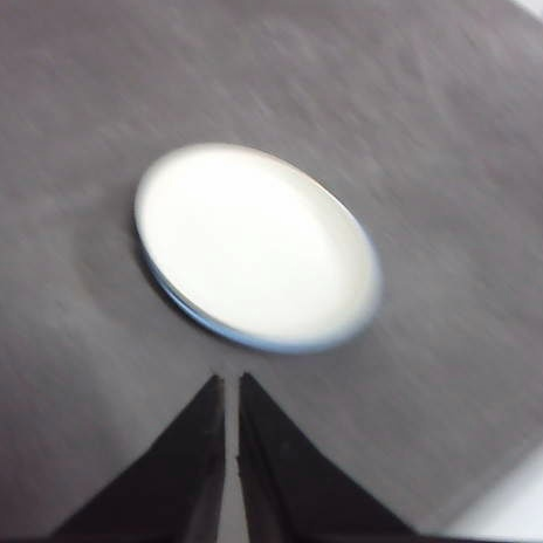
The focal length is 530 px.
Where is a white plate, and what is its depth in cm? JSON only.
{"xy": [254, 245], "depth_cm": 47.6}
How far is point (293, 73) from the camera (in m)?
0.687
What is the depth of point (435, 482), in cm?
37.4
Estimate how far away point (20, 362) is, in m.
0.365
